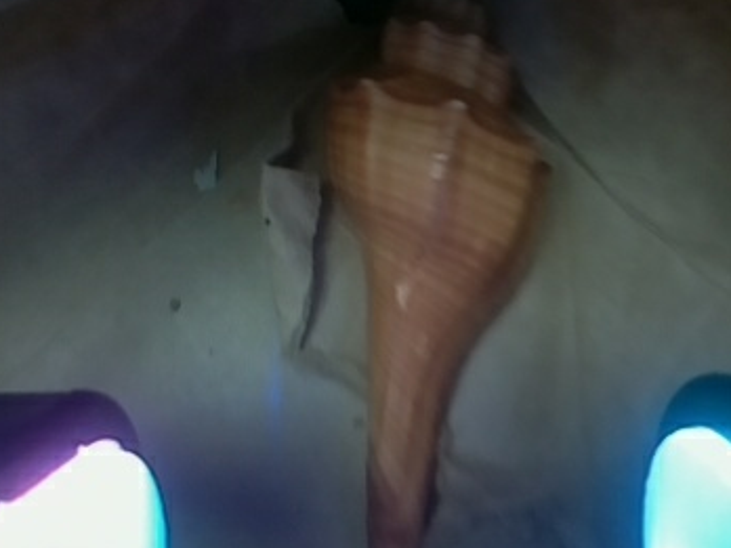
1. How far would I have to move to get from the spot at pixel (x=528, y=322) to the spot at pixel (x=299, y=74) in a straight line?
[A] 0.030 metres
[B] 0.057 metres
B
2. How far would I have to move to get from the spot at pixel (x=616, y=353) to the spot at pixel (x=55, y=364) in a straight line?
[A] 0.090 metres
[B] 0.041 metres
A
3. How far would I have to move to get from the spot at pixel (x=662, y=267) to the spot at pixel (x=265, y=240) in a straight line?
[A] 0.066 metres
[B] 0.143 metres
A
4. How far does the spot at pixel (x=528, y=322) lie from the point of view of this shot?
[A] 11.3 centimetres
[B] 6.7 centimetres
A
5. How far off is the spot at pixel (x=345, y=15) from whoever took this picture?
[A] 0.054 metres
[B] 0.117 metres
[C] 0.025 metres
B
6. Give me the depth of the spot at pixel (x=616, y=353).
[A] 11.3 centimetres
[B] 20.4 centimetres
A
